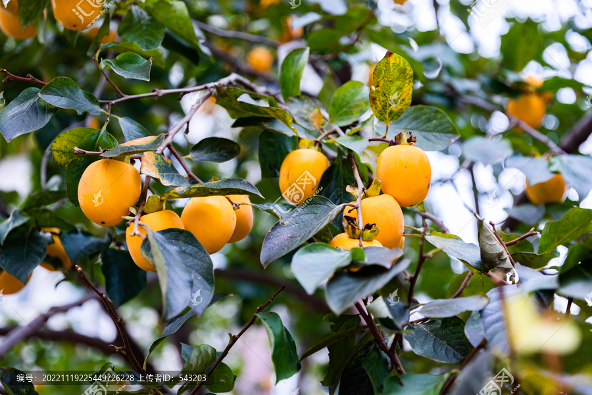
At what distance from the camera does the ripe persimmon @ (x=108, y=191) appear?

474 mm.

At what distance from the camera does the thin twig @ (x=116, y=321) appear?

534 mm.

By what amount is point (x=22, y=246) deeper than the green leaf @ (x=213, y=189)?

196 mm.

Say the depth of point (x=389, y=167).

503 mm.

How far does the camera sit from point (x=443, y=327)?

499 mm.

